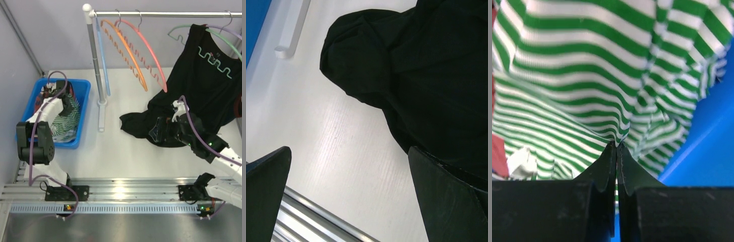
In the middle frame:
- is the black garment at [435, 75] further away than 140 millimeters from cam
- Yes
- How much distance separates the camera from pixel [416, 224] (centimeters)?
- I'd estimate 29.2 centimeters.
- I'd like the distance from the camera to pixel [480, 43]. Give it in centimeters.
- About 23.7 centimeters from the camera.
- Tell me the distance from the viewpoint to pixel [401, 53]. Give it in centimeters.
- 28.2 centimeters, roughly.
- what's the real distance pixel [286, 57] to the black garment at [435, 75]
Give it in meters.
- That's roughly 0.287 meters.
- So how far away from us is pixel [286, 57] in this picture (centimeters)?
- Maybe 38.8 centimeters.
